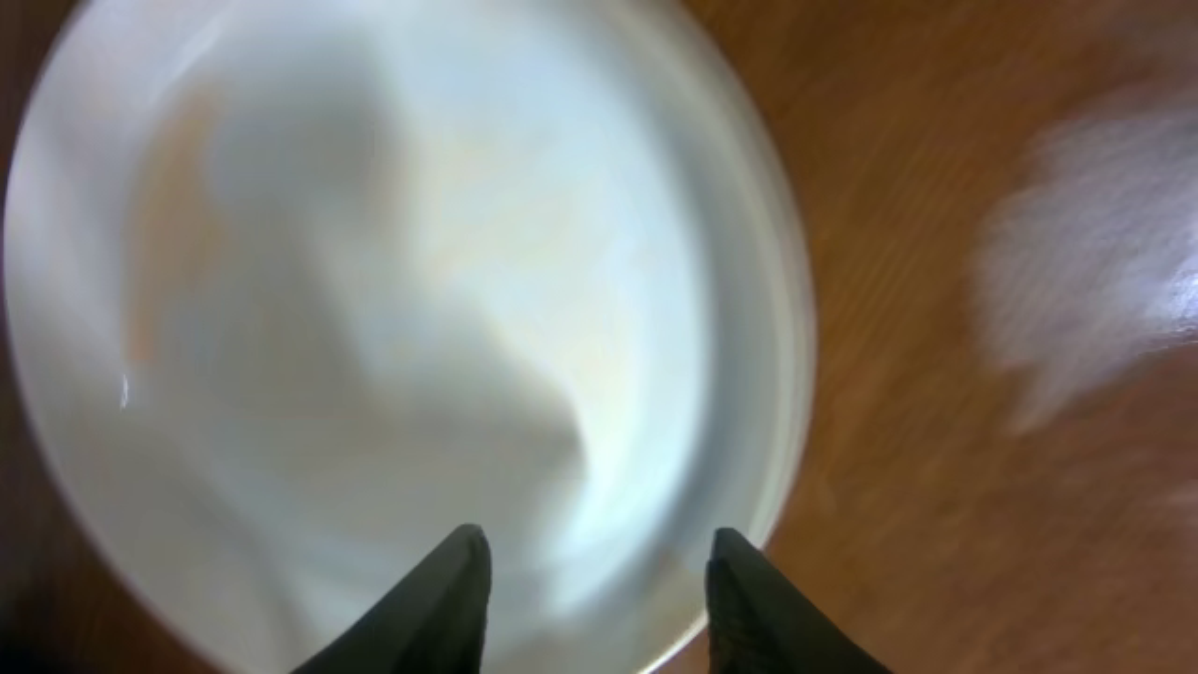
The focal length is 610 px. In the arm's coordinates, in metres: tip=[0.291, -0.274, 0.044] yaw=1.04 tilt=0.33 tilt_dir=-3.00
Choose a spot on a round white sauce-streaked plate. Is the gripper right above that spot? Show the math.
Round white sauce-streaked plate: pixel (409, 293)
Going straight down, the gripper lands at: (636, 450)
Offset right in the image ≈ -0.054 m
Offset up in the image ≈ 0.035 m
Image right, in the arm's axes = (cos(yaw), sin(yaw)) = (cos(1.04), sin(1.04)) = (0.506, 0.862)
Image up, in the arm's axes = (-sin(yaw), cos(yaw)) = (-0.862, 0.506)
Move = offset right * image right + offset up * image up = -0.054 * (0.506, 0.862) + 0.035 * (-0.862, 0.506) = (-0.057, -0.029) m
New position = tip + move = (0.291, -0.274) + (-0.057, -0.029) = (0.234, -0.303) m
Length of the move = sqrt((-0.057)^2 + (-0.029)^2) = 0.064 m
Lined up (within 0.02 m)? 0.064 >= 0.02, so no
